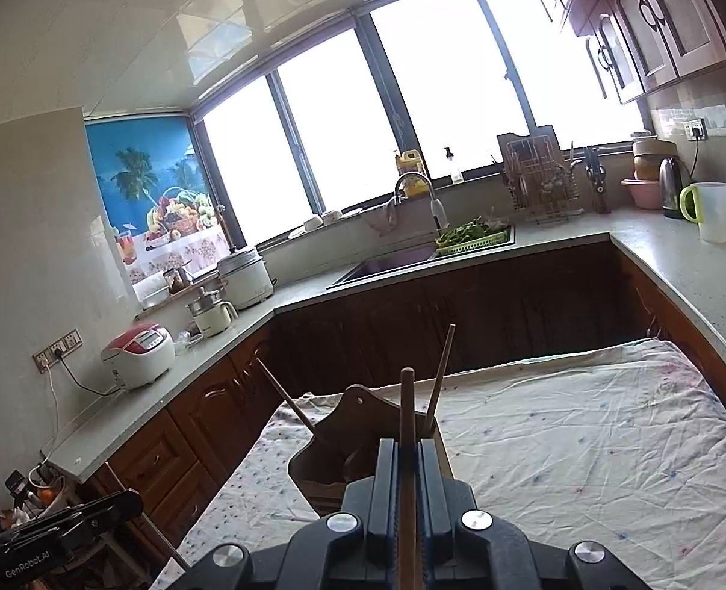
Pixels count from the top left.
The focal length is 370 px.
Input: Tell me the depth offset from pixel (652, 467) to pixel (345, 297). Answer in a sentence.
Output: From the camera, pixel (345, 297) is more distant than pixel (652, 467) by 4.0 ft.
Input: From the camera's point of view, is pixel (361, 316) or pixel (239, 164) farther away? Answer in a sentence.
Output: In terms of distance to the camera, between pixel (239, 164) and pixel (361, 316) the larger belongs to pixel (239, 164).
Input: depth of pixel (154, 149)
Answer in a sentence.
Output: In this image, the depth of pixel (154, 149) is roughly 6.5 ft.
